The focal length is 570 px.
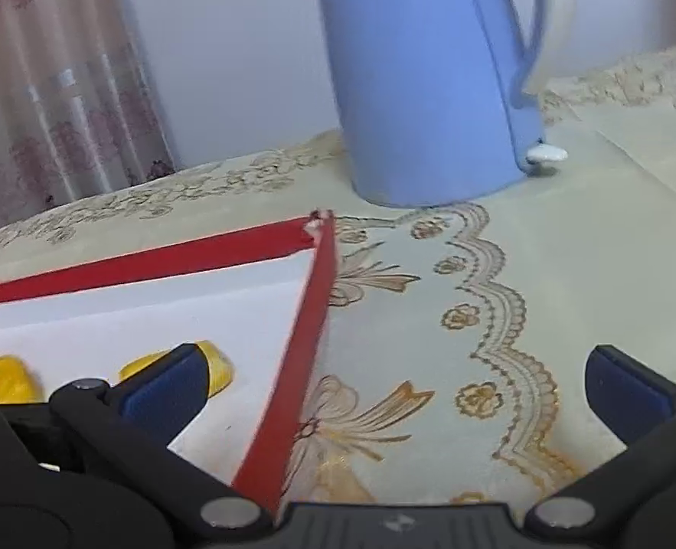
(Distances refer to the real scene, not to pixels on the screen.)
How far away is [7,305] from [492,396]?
1.113 ft

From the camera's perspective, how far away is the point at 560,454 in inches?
6.70

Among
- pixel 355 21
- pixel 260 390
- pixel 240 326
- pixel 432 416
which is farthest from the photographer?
pixel 355 21

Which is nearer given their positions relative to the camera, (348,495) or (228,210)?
(348,495)

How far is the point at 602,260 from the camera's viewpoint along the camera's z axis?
25.3 cm

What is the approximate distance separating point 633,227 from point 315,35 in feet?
3.017

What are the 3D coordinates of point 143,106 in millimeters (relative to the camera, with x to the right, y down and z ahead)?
(-498, -408, 1335)

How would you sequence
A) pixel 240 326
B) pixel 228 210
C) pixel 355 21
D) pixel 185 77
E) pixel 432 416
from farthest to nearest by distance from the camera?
pixel 185 77 → pixel 228 210 → pixel 355 21 → pixel 240 326 → pixel 432 416

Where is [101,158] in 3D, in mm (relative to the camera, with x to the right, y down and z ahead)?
(-578, -264, 1278)

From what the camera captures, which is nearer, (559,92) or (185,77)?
(559,92)

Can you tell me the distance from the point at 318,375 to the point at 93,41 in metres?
1.295

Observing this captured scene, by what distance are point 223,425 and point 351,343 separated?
70 mm

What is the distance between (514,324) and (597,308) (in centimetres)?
3.7

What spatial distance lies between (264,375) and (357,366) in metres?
0.042

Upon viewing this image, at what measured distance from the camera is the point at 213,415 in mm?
236

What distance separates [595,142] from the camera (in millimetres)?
382

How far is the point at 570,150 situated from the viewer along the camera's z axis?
0.381 meters

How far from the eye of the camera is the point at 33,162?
1.133 meters

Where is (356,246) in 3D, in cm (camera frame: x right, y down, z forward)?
(1.1, -1.7, 34.7)

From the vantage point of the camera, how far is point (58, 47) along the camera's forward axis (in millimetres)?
1133

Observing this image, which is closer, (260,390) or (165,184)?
(260,390)

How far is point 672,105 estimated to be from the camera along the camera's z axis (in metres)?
0.405

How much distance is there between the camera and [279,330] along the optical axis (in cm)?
27.7
